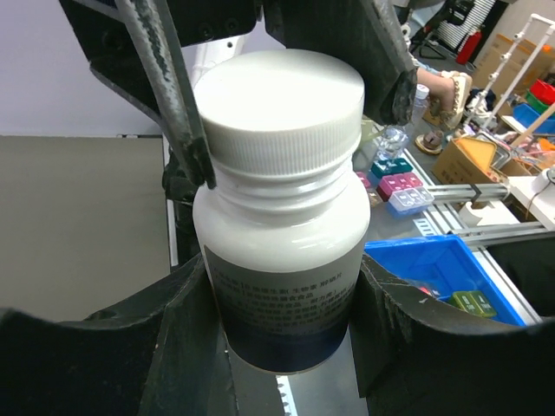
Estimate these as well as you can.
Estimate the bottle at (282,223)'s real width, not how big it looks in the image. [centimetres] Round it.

That'd be about 5 centimetres.

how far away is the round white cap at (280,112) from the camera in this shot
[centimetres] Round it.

Maybe 7 centimetres.

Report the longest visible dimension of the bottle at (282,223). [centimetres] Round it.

About 10 centimetres.

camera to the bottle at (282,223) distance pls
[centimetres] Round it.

Somewhere near 8 centimetres.

